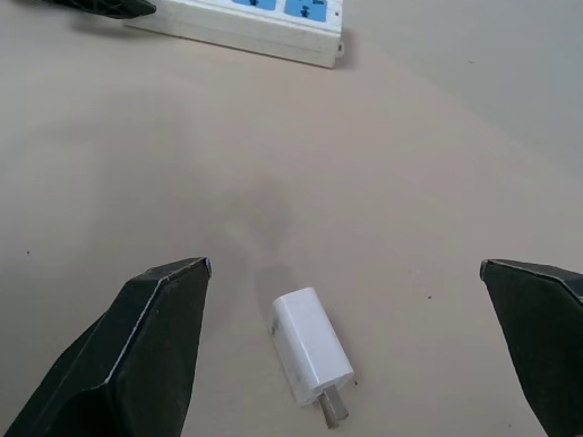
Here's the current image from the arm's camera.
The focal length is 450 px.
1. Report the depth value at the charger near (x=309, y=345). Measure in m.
0.210 metres
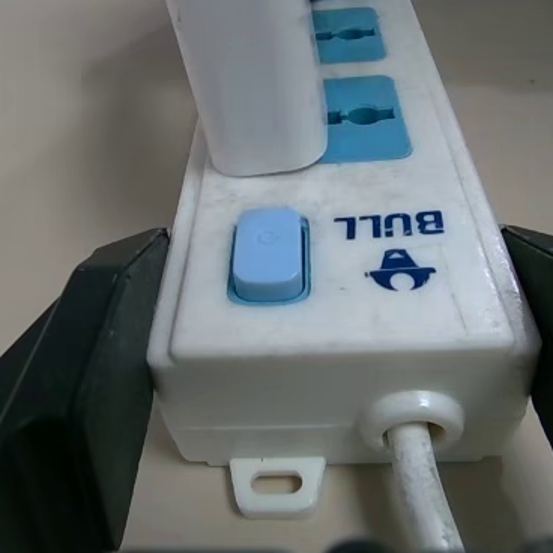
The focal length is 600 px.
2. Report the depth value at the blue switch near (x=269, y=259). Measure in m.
0.090 metres
